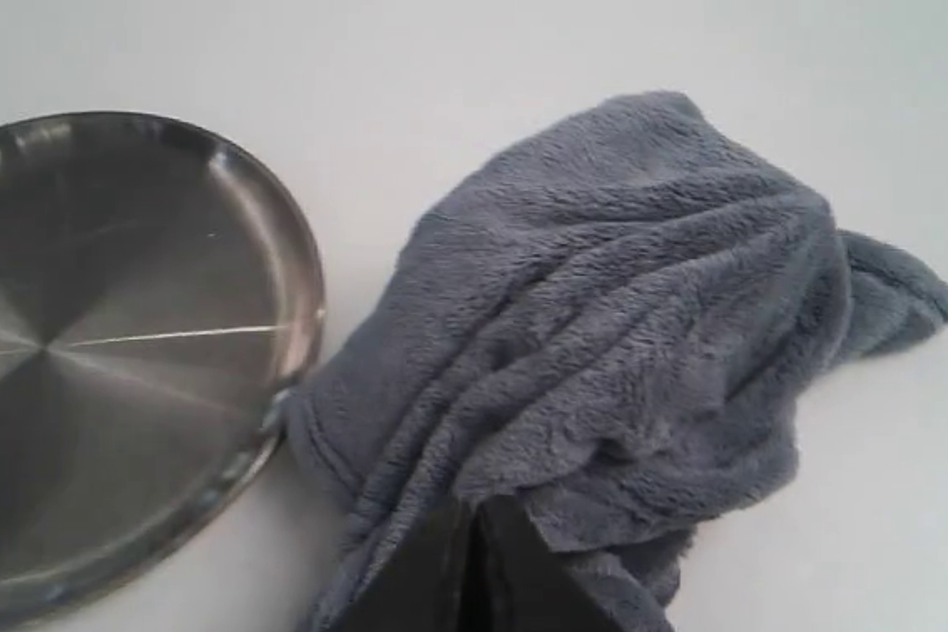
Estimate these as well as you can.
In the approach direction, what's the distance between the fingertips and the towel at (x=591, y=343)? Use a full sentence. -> Along the tool axis, the towel sits beyond the tool tip by 121 mm.
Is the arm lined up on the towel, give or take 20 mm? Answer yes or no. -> no
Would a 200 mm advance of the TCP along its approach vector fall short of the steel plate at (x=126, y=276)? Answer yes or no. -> yes
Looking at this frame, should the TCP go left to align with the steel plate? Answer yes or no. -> yes
